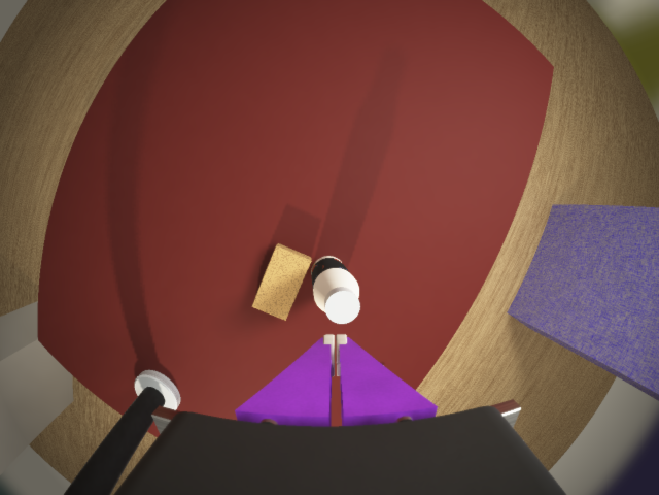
Euclidean distance the spot at 290,335 to the box at 281,282 (millimeters): 92
the box at 281,282 distance to camera (millimeters): 323
nearest pick (the bottle at 340,296, the spot at 475,158): bottle at 340,296
depth to the spot at 369,111 (millimeters): 333
estimated depth of the spot at 37,193 (millimeters): 877
